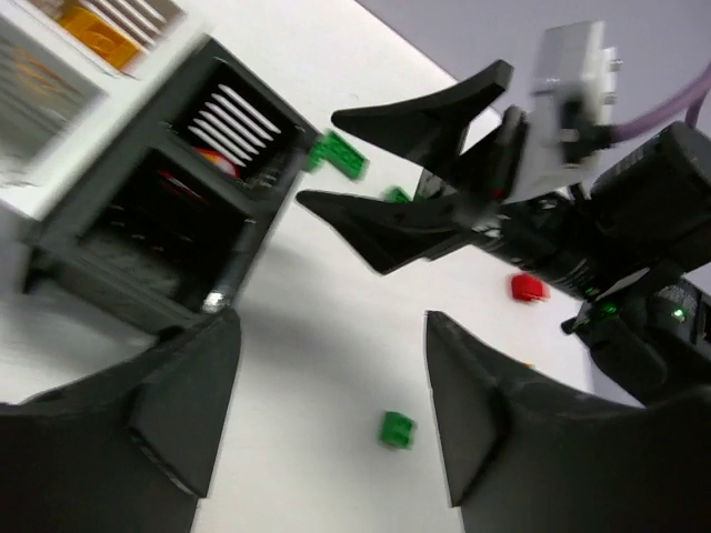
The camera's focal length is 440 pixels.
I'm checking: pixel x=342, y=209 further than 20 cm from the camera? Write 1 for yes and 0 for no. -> 1
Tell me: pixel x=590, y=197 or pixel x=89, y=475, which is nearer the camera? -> It looks like pixel x=89, y=475 is nearer.
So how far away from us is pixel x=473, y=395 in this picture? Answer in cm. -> The camera is 9.0 cm from pixel x=473, y=395.
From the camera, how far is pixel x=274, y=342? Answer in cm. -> Somewhere near 42.5 cm.
